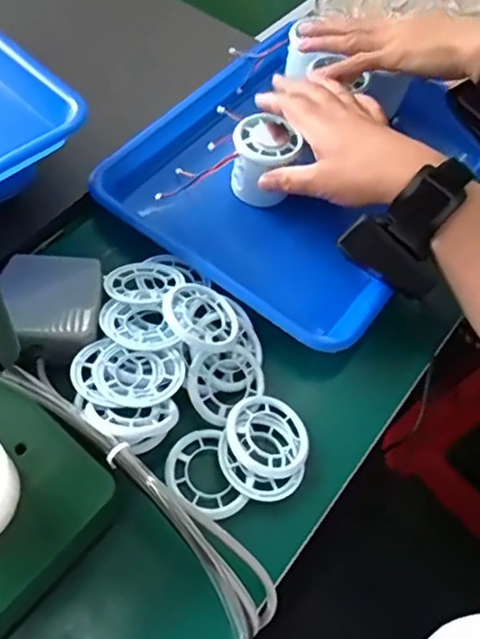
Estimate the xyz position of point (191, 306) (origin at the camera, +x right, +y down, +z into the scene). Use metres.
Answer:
(-0.034, -0.009, 0.402)

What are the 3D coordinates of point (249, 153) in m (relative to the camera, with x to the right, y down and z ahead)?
(0.007, -0.133, 0.455)

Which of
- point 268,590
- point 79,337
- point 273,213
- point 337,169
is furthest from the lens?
point 273,213

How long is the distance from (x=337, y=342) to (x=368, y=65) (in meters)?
0.24

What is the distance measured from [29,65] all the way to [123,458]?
0.998 feet

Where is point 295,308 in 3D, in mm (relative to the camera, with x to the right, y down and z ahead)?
(51, -10, 531)

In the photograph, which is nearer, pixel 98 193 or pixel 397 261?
pixel 397 261

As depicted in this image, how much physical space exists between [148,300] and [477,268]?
0.721 feet

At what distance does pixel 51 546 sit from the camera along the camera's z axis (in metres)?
0.30

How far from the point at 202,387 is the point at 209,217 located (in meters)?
0.19

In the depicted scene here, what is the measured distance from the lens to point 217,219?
1.681 feet

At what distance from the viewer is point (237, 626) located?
0.31m

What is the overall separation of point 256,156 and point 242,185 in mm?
36

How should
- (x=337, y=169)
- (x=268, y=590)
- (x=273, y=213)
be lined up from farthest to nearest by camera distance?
1. (x=273, y=213)
2. (x=337, y=169)
3. (x=268, y=590)

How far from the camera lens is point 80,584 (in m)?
0.32

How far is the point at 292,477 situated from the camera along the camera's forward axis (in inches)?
14.60

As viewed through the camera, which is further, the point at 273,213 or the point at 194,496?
the point at 273,213

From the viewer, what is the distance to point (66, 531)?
0.996 ft

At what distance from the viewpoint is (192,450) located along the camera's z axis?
1.231 feet

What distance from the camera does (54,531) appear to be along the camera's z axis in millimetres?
302

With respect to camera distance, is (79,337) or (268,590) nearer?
(268,590)

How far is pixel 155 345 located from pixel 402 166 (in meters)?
0.20

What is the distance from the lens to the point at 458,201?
379 mm
